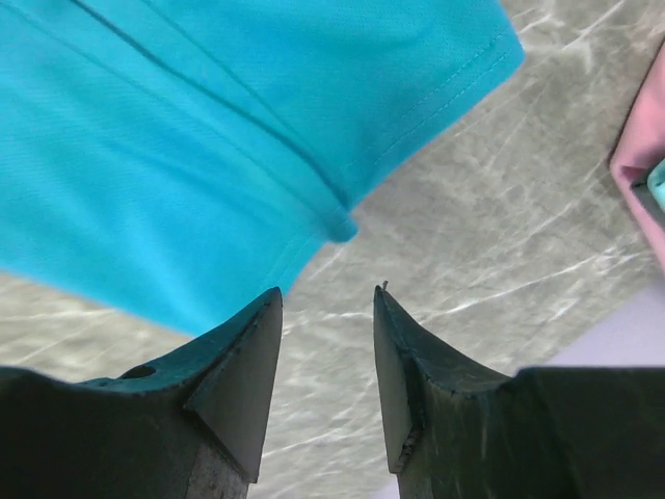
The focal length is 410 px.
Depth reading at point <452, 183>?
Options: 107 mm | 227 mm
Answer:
227 mm
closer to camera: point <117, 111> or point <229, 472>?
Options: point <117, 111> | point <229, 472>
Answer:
point <229, 472>
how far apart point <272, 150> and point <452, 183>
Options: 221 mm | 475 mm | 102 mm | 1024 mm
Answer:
102 mm
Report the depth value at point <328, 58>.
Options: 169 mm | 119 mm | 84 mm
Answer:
169 mm
